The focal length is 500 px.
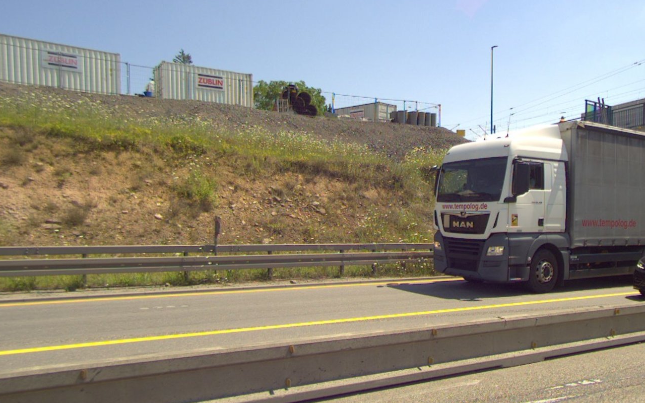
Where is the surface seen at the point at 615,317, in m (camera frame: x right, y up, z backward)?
(3.87, -1.46, -6.22)

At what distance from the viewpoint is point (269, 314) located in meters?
7.96

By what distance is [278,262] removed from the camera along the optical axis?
39.5ft

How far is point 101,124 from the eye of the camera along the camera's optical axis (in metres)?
19.4

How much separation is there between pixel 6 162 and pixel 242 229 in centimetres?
723

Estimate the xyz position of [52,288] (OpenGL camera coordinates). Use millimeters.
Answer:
(-5154, -1619, -9854)

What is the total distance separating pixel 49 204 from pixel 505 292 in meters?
12.9

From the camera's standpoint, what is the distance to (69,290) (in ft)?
32.4

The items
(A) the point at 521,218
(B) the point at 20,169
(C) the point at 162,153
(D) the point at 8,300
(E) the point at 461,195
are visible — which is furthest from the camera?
(C) the point at 162,153

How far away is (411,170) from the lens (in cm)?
2280

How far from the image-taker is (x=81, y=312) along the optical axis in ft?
25.9

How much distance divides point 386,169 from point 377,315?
14673 millimetres

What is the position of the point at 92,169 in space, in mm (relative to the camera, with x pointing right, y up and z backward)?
(-7439, 978, -16885)

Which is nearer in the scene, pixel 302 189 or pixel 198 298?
pixel 198 298

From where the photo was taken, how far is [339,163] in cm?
2091

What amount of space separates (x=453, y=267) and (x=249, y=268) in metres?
5.07

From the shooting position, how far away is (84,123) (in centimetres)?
1803

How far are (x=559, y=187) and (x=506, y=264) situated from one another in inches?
87.7

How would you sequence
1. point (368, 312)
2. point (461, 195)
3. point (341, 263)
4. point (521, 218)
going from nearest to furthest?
point (368, 312) < point (521, 218) < point (461, 195) < point (341, 263)

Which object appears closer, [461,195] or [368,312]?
[368,312]

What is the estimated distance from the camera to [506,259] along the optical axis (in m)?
10.7

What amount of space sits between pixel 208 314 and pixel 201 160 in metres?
11.6
